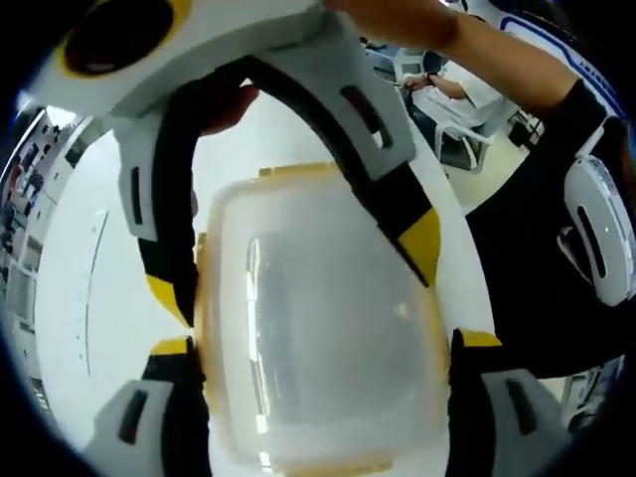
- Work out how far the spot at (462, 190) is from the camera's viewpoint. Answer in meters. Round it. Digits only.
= 1.15
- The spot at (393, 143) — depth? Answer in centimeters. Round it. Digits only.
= 6
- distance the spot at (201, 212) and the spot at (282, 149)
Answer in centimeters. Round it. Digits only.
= 13
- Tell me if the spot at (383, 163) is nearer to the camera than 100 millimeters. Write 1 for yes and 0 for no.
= 1
